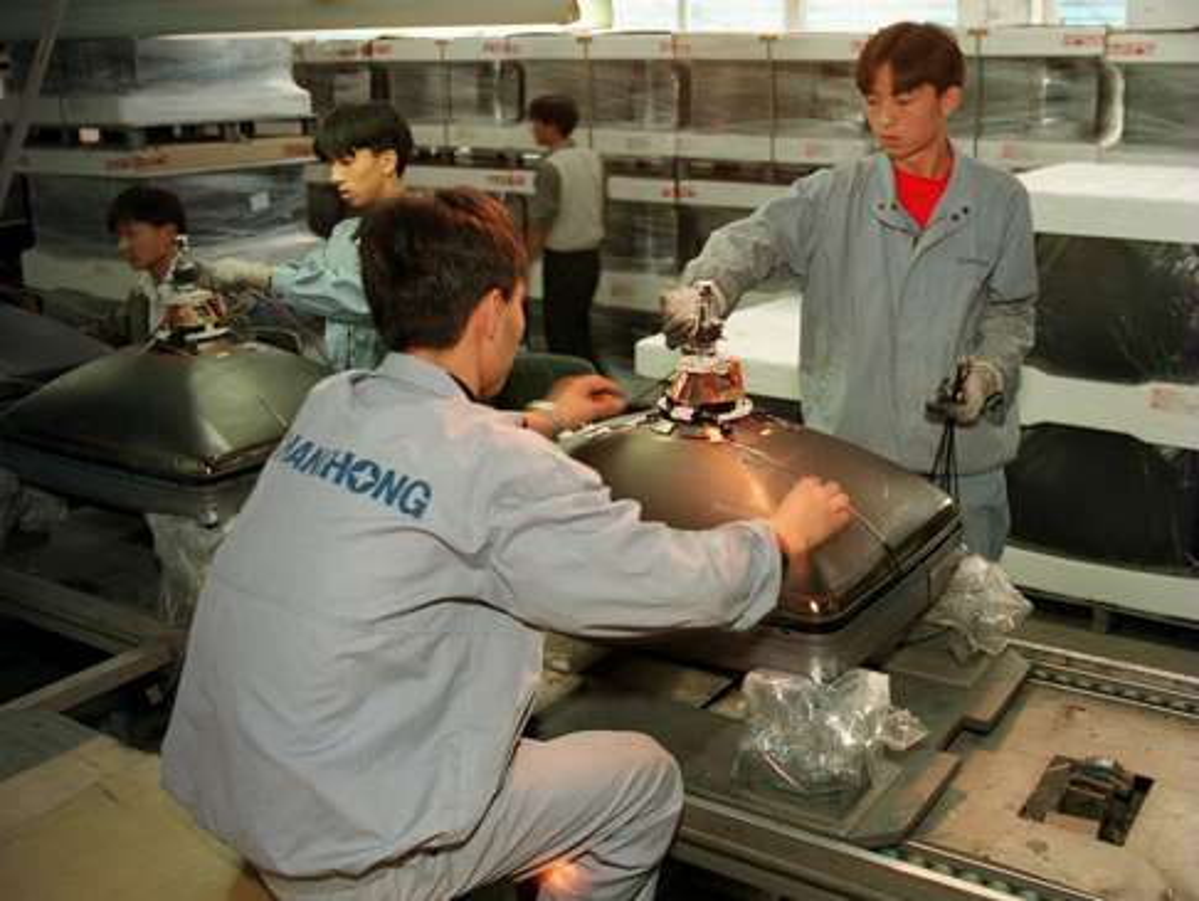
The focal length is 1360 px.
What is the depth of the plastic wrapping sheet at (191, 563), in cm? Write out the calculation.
Opposite edges: (185, 517), (185, 626)
Actual size ≈ 22.3 cm
Size in the image = 626 - 517 = 109 px
Distance from the camera = focal length * actual size / size in the image = 1360 * 22.3 / 109 = 278.2 cm
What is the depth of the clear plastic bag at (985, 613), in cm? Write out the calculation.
Opposite edges: (1005, 571), (951, 649)
Actual size ≈ 16.6 cm
Size in the image = sqrt((1005 - 951)^2 + (649 - 571)^2) = 95 px
Distance from the camera = focal length * actual size / size in the image = 1360 * 16.6 / 95 = 237.6 cm
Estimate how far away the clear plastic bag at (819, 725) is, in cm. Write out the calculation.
Opposite edges: (739, 739), (927, 734)
Actual size ≈ 26.8 cm
Size in the image = sqrt((927 - 739)^2 + (739 - 734)^2) = 188 px
Distance from the camera = focal length * actual size / size in the image = 1360 * 26.8 / 188 = 193.9 cm
